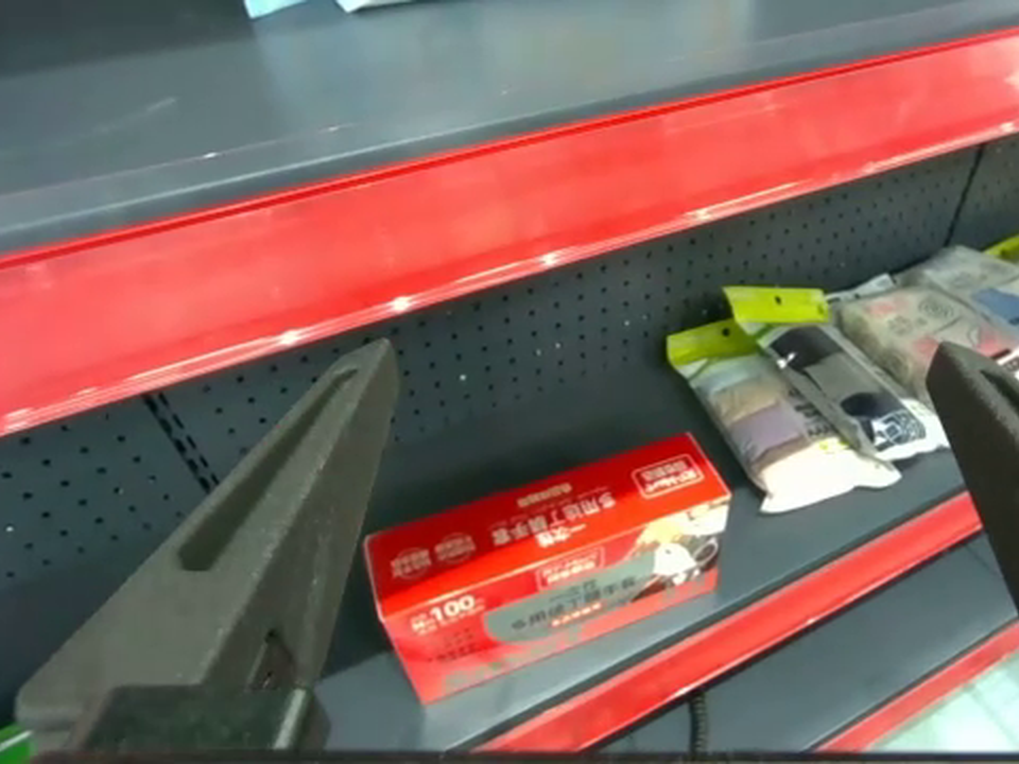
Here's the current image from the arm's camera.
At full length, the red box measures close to 23.6 cm.
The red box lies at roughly 44.2 cm from the camera.
